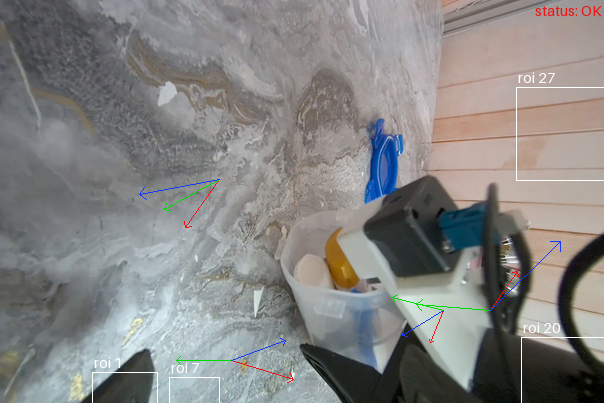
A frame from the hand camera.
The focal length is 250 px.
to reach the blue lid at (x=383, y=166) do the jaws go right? yes
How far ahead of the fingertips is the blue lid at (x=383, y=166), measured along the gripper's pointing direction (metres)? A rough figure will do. 0.27
